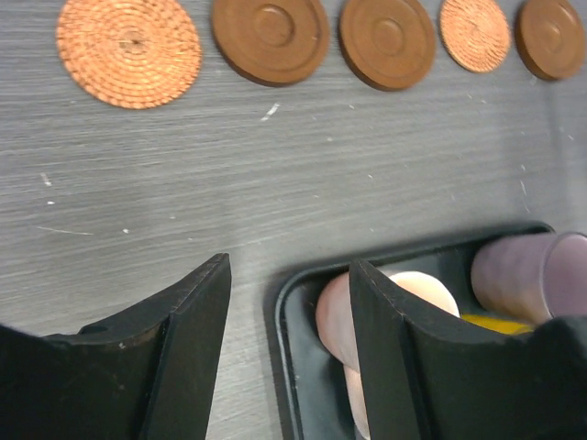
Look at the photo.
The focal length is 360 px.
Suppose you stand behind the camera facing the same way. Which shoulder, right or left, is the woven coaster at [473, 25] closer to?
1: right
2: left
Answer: 1: right
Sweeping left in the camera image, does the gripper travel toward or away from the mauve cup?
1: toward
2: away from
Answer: 2: away from
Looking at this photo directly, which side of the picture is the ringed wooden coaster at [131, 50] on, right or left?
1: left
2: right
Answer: 1: left
